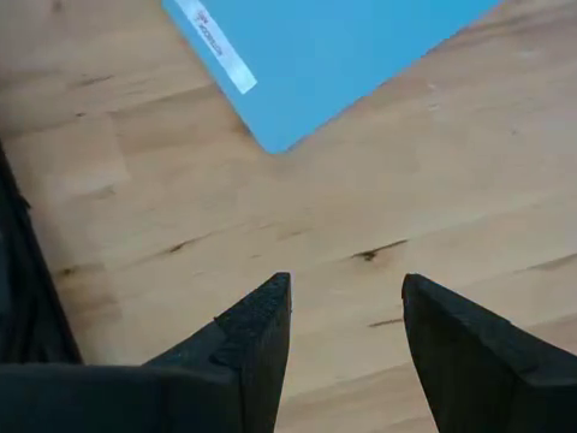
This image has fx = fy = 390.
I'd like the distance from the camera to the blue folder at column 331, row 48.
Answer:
0.245 metres.
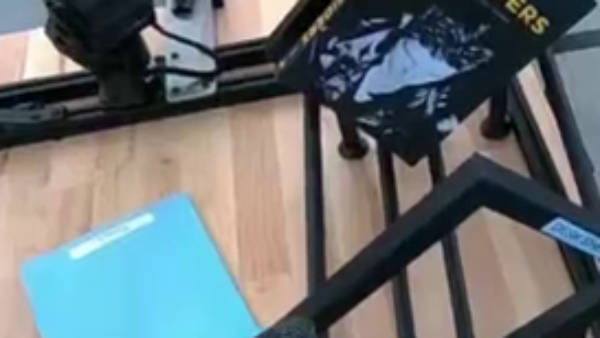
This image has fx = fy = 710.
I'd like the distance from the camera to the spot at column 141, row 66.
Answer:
0.762 metres.
